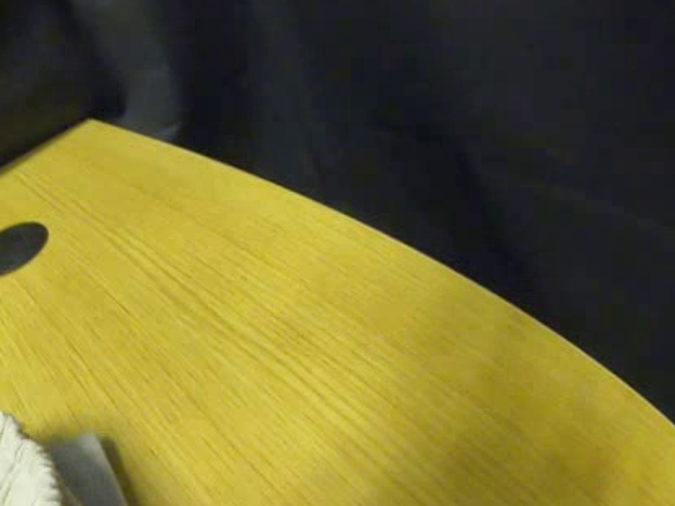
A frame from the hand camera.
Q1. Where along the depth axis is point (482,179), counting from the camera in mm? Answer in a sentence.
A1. The range from the camera to point (482,179) is 487 mm.

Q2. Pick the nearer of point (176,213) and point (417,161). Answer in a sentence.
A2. Of point (176,213) and point (417,161), the camera is closer to point (176,213).

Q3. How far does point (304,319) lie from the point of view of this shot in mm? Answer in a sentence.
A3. The z-distance from the camera to point (304,319) is 208 mm.

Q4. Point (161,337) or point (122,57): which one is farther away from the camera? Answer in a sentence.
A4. In terms of distance to the camera, between point (161,337) and point (122,57) the larger belongs to point (122,57).

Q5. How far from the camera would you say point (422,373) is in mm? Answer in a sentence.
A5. In this image, the depth of point (422,373) is roughly 189 mm.

